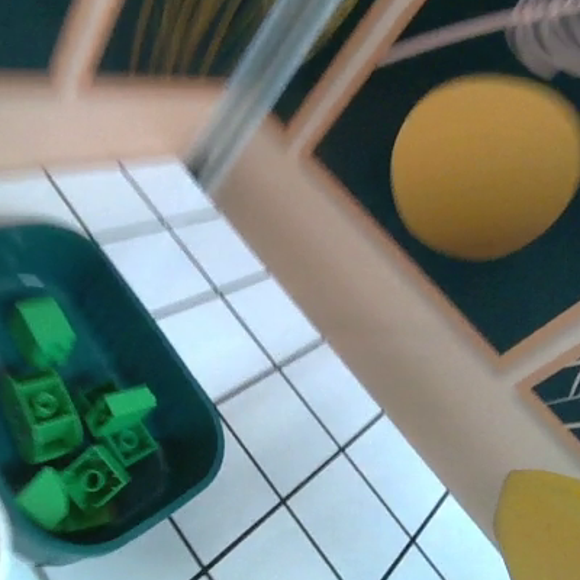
Q: how far sideways is the dark teal bin at (195, 395) from the tool tip
(Unit: centimeters) Tell me briefly.
A: Maybe 1.1 centimeters left.
Q: How far must the jaws travel forward to reach the level of the dark teal bin at (195, 395) in centimeters? Tell me briefly.
A: That'd be 27.6 centimeters.
